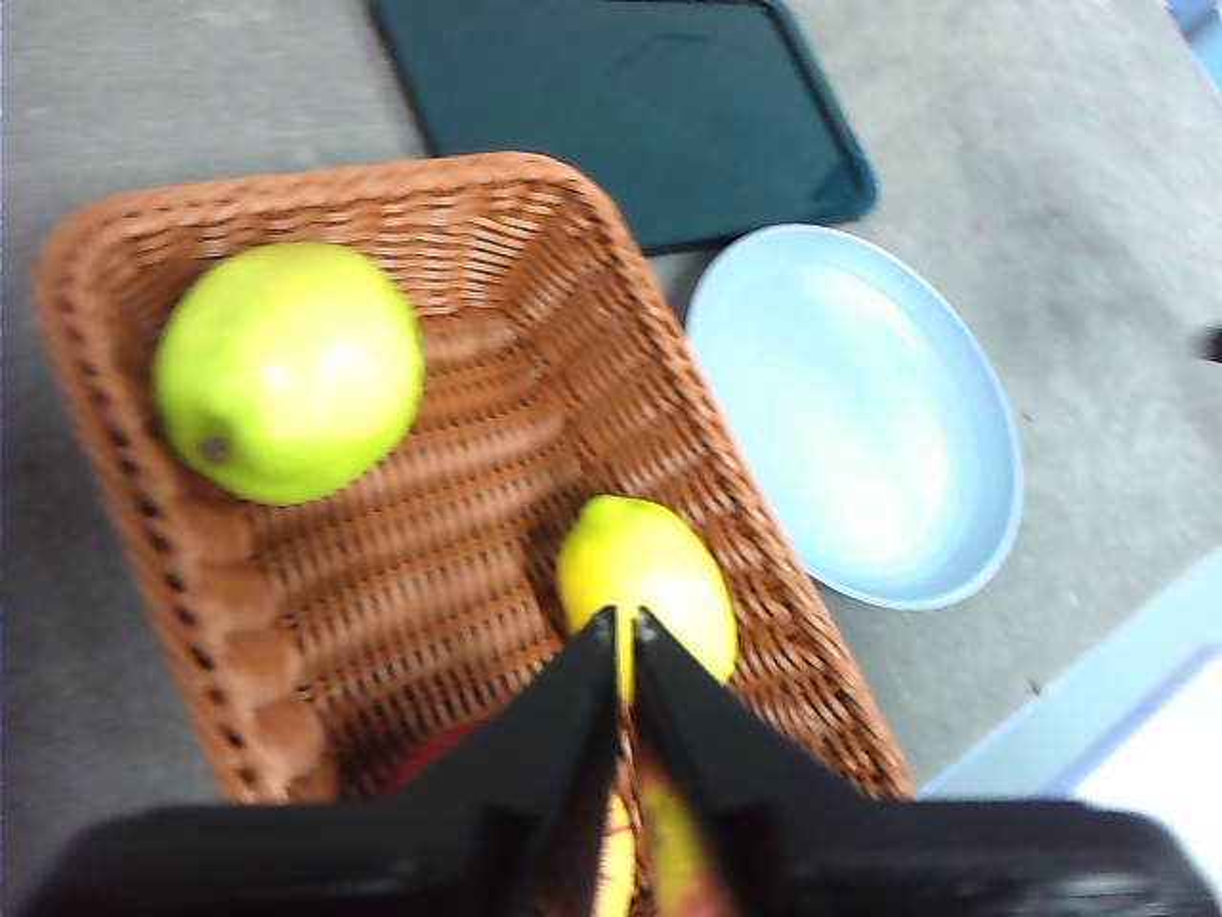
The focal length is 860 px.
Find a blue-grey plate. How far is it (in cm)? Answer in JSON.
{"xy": [860, 392], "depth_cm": 45.9}
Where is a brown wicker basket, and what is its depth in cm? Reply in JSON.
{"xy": [346, 625], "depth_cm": 28.7}
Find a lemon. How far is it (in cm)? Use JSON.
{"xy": [631, 554], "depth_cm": 28.0}
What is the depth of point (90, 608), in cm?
26.8
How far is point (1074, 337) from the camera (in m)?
0.570
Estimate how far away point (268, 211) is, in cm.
27.6
